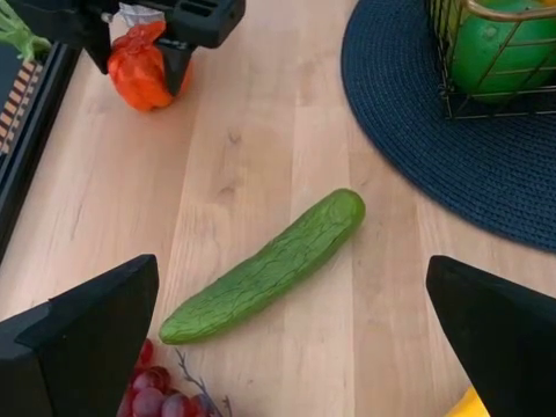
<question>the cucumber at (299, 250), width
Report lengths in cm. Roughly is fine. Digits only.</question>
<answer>3</answer>
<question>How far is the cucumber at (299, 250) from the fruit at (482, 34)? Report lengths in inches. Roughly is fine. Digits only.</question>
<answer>7</answer>
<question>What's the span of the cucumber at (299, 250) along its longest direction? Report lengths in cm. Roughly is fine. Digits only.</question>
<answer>16</answer>
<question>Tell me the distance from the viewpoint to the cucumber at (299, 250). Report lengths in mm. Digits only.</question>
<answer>246</answer>
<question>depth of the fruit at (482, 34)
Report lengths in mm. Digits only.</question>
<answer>235</answer>
